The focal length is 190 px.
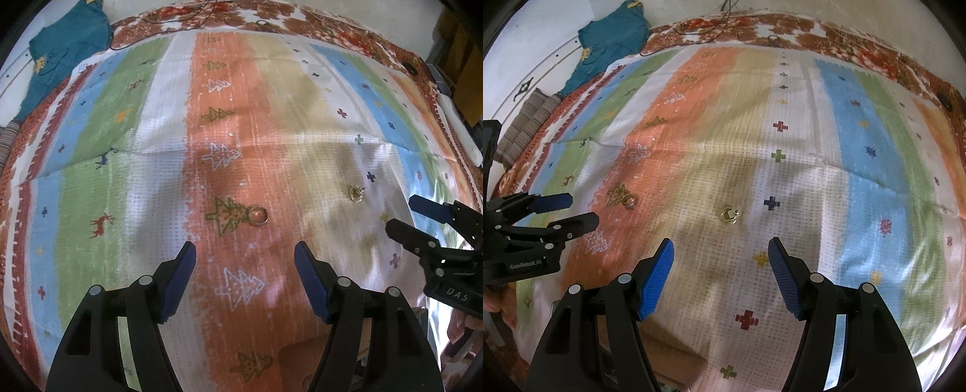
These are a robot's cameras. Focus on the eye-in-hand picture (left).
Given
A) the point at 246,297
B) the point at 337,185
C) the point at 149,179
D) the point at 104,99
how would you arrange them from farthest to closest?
the point at 104,99 → the point at 337,185 → the point at 149,179 → the point at 246,297

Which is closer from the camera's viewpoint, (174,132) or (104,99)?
(174,132)

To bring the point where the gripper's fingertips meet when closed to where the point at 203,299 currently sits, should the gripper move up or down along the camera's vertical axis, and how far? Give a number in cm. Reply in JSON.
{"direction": "down", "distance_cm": 5.0}

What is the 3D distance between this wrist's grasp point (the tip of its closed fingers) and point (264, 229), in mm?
46

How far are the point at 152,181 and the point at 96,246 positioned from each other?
0.09m

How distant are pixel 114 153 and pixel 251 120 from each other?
0.17m

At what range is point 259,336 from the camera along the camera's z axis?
130 millimetres

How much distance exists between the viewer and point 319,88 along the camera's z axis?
260 mm

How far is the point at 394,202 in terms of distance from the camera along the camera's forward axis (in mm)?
193

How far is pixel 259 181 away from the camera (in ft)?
0.62

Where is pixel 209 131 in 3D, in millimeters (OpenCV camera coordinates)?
(-41, -80, 206)

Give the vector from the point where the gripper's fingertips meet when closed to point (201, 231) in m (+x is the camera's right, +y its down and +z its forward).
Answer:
(-0.039, -0.005, 0.033)

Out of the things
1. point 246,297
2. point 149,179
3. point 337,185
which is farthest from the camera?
point 337,185

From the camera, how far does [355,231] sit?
178mm

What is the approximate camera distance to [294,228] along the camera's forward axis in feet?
0.57

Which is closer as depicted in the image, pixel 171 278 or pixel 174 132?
pixel 171 278

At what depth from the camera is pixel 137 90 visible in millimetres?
227

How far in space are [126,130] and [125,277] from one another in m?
0.18

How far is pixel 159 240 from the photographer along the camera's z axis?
15.4cm

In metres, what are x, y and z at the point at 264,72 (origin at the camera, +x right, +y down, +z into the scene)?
(0.033, -0.219, 0.265)

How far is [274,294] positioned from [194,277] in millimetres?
72

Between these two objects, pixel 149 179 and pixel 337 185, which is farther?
pixel 337 185

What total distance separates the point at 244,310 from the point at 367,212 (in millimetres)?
172

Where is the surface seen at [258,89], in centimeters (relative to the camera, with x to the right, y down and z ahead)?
(2.1, -16.4, 24.3)

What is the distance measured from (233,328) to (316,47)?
61.7 centimetres

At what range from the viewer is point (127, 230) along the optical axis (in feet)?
0.50

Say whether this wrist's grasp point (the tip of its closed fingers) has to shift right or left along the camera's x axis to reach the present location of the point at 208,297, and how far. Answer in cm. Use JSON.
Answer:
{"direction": "left", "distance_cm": 3.0}
